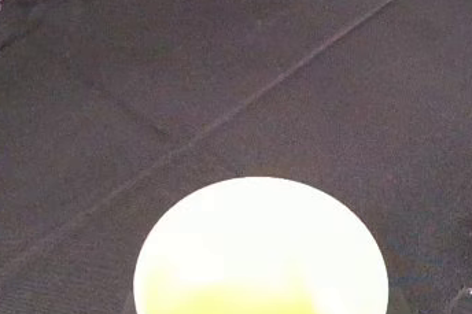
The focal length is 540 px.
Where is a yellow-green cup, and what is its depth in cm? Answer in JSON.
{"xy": [261, 280], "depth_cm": 17.4}
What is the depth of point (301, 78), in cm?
31.1
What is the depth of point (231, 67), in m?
0.320
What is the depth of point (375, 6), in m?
0.357
